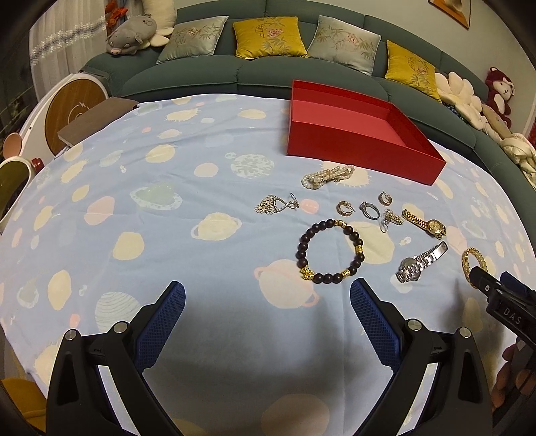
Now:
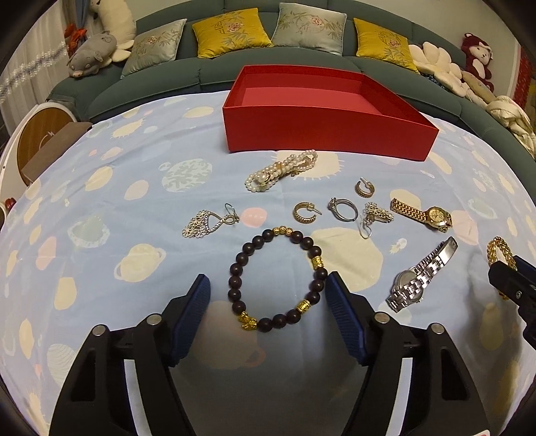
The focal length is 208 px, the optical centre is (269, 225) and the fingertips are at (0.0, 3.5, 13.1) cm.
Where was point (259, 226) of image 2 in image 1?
[314, 213]
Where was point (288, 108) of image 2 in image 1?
[337, 130]
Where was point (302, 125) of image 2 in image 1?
[346, 145]
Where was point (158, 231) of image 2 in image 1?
[233, 205]
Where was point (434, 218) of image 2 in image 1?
[433, 227]
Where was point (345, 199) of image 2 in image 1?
[371, 204]
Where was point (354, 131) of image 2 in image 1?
[382, 156]
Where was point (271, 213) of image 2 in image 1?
[322, 205]
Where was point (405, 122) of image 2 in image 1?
[420, 154]
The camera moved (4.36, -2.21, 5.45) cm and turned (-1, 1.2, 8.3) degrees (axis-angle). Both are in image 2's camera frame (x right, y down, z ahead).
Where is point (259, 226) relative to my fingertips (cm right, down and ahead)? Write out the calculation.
In image 1: (314, 213)
Lens distortion: small
With the camera's turn undone = (314, 213) rotated by (1, -1.2, -8.3) degrees = (307, 203)
Parallax in x = 307 - 259 = 48 px
Pixels from centre = 307 - 269 = 38 px
Depth = (focal length × move right - pixels from centre × move ahead) / parallax = (208 × 4.36 - 38 × 5.45) / 48 = (906.88 - 207.1) / 48 = 699.78 / 48 = 14.6 cm
Right of the camera = (x - centre x) × depth / focal length = (259 - 269) × 14.6 / 208 = -0.7 cm
Down from the camera = (y - centre y) × depth / focal length = (226 - 225) × 14.6 / 208 = 0.1 cm
Offset = (right, down, depth) - fingertips = (-0.7, 0.1, 14.6) - (0.0, 3.5, 13.1) = (-0.7, -3.4, 1.5) cm
Between the fingers? no
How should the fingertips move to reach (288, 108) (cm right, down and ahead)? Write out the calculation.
In image 1: (337, 130)
Lens distortion: too large to triangulate
Depth ≈ 15.9 cm
Right of the camera ≈ 1.6 cm
Down from the camera ≈ -10.1 cm
Offset = (right, down, depth) - fingertips = (1.6, -10.1, 15.9) - (0.0, 3.5, 13.1) = (1.6, -13.6, 2.8) cm
Between the fingers? no
